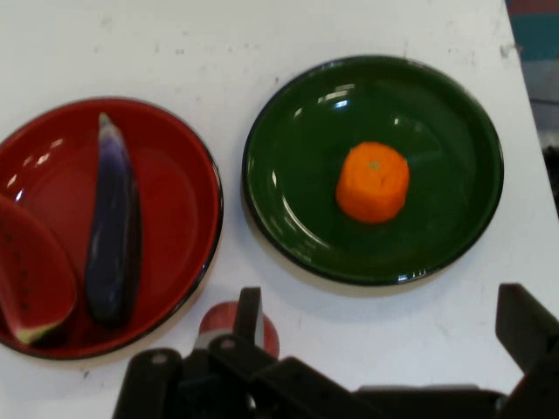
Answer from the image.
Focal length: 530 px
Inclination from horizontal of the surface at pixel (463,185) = 21°
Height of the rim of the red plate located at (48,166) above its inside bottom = 34 mm
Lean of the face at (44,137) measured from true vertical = 26°
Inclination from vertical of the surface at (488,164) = 36°
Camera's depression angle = 66°
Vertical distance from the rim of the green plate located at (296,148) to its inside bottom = 28 mm
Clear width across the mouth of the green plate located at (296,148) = 219 mm
